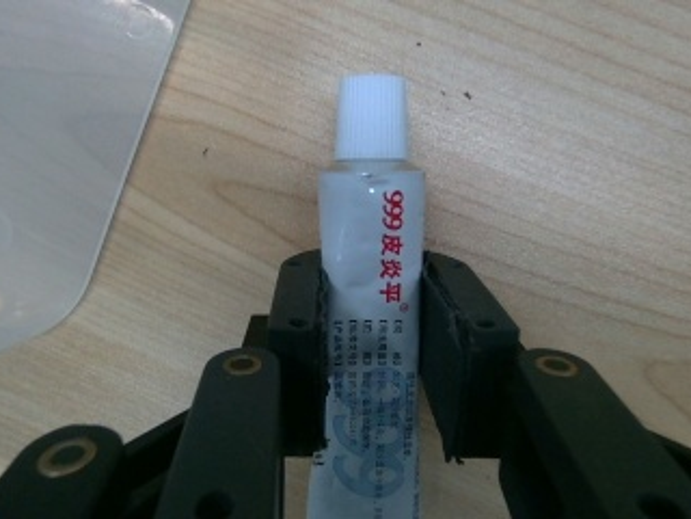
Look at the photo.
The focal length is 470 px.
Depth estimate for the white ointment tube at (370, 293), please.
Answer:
Roughly 82 mm.
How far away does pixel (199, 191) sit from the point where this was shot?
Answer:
It's about 112 mm away.
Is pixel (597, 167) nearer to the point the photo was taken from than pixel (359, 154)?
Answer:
no
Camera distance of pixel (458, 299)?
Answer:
Roughly 77 mm from the viewpoint.
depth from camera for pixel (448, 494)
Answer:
118 mm from the camera.
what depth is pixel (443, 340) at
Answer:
Estimated at 78 mm.
